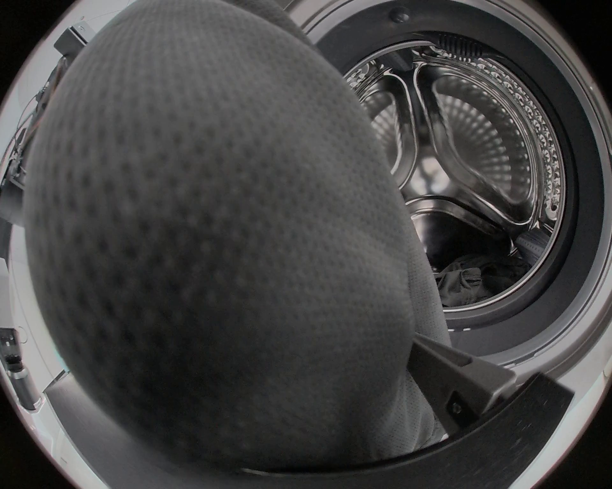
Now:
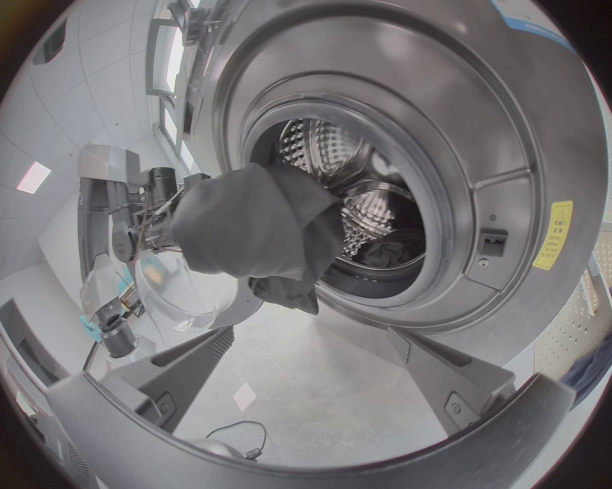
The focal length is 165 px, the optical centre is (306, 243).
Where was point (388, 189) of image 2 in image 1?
[433, 210]
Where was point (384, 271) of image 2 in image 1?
[490, 304]
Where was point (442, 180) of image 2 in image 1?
moved
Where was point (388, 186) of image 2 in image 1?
[436, 206]
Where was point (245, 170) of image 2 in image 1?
moved
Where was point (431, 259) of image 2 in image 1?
moved
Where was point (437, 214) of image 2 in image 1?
moved
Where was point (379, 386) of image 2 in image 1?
out of view
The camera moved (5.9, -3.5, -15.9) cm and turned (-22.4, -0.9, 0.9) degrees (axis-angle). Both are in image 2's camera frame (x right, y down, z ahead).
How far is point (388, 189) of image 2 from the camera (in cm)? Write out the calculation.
Match in image 1: (433, 210)
Lens distortion: too large to triangulate
Estimated depth ≈ 39.6 cm
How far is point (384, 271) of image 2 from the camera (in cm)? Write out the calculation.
Match in image 1: (490, 304)
Lens distortion: too large to triangulate
Estimated depth ≈ 28.5 cm
